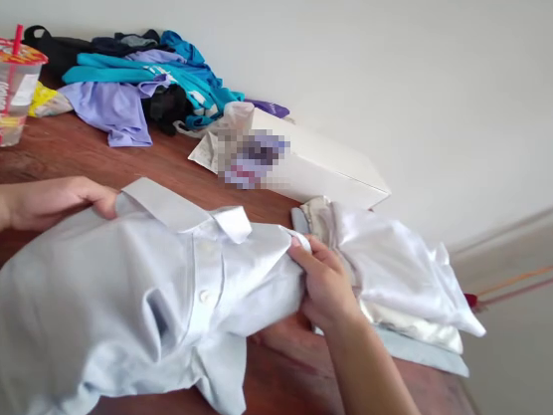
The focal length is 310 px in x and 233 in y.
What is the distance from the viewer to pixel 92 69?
53.1 cm

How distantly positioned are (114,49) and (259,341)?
2.675 ft

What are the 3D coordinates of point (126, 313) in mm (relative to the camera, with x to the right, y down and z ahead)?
(-106, 100, 216)

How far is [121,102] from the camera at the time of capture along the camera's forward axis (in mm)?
531

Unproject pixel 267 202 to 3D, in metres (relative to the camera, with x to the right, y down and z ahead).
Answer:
(-0.021, -0.015, 0.642)

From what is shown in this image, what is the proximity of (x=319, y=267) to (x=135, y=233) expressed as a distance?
0.687ft

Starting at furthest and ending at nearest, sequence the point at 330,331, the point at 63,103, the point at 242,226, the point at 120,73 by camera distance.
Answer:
the point at 120,73, the point at 63,103, the point at 330,331, the point at 242,226

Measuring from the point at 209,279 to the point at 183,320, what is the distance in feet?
0.14

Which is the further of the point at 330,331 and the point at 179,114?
the point at 179,114

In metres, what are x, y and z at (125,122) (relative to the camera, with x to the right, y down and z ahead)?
(-0.297, -0.221, 0.542)

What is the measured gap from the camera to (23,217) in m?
0.24

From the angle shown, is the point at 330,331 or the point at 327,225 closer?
the point at 330,331

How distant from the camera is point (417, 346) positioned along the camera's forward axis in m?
0.53

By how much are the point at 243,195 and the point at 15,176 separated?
391 millimetres

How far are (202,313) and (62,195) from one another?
0.18 metres

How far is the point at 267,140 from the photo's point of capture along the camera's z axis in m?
0.57

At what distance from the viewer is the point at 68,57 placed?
0.52 m

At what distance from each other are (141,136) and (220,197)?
0.23 metres

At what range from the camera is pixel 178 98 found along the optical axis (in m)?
0.61

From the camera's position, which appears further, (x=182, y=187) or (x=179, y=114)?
(x=179, y=114)

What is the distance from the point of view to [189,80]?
0.67 meters

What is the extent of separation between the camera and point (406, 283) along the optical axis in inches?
19.40

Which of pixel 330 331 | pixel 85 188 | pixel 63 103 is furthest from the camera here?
pixel 63 103
